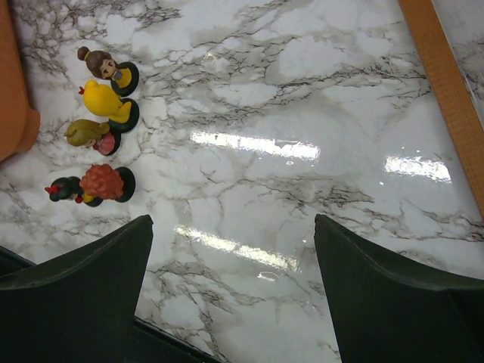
Operator: Determine the left-right offset of the brown-haired figurine at (85, 132) from the fingertips. Reply in plain English.
Robot: 0.180 m left, roughly.
Operator: Determine the left-right offset of the toy at (123, 75) from the fingertips. Reply in plain English.
Robot: 0.144 m left, roughly.
Operator: What distance is the brown-haired figurine at (85, 132) from the camera at? Reply in plain English.
Robot: It's roughly 0.348 m from the lens.
Operator: What is the depth gap between the gripper fingertips and the toy at (123, 75), along the approach direction only? Reply in plain English.
Robot: 0.264 m forward.
